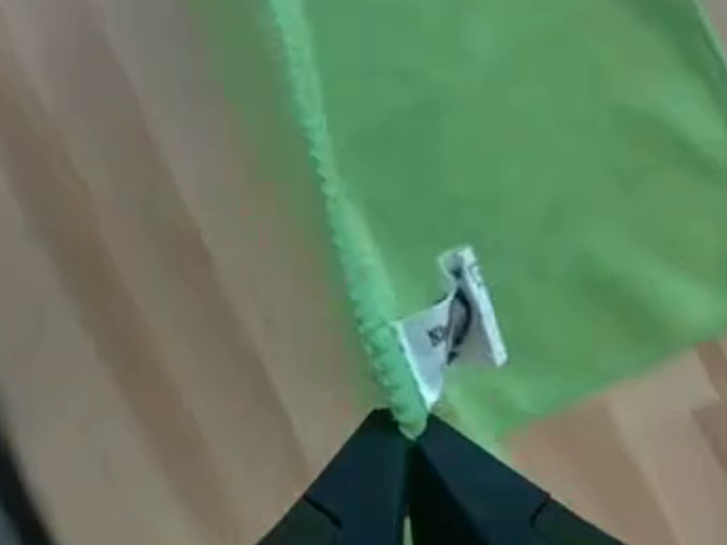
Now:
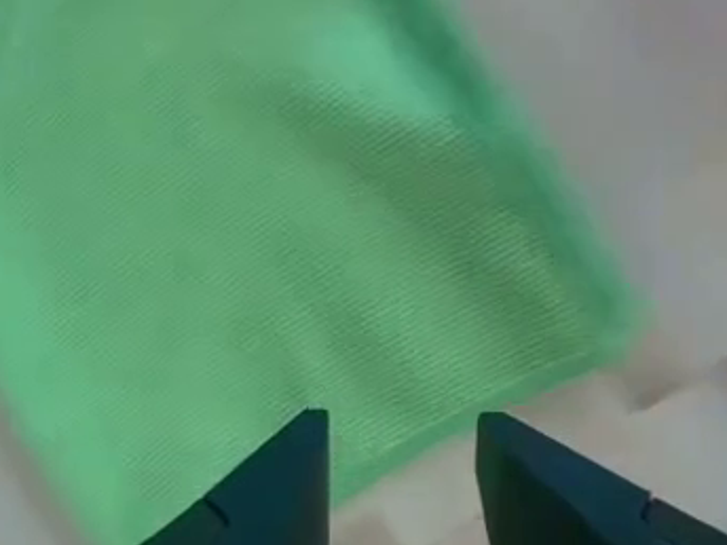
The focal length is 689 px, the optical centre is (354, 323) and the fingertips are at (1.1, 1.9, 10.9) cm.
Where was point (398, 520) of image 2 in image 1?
[622, 414]
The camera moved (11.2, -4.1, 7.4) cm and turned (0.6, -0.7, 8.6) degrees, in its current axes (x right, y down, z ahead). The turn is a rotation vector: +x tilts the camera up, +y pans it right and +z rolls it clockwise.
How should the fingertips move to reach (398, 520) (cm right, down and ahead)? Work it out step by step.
Same point in image 1: (622, 414)
Lens distortion: small
With the camera's turn undone = (622, 414) rotated by (-0.6, 0.7, -8.6) degrees = (643, 380)
Disparity in x = 643 - 398 = 245 px
Pixels from centre = 643 - 354 = 289 px
Depth = (focal length · move right - pixels from centre · move ahead) / disparity = (689 · 11.2 - 289 · 7.4) / 245 = (7716.8 - 2138.6) / 245 = 5578.2 / 245 = 22.8 cm
Right of the camera = (x - centre x) · depth / focal length = (398 - 354) · 22.8 / 689 = 1.5 cm
Down from the camera = (y - centre y) · depth / focal length = (520 - 323) · 22.8 / 689 = 6.5 cm
From the fingertips = (right, down, depth) - fingertips = (1.5, 6.5, 22.8) - (1.1, 1.9, 10.9) = (0.4, 4.6, 11.9) cm
Would closing now pinch that exact spot? no
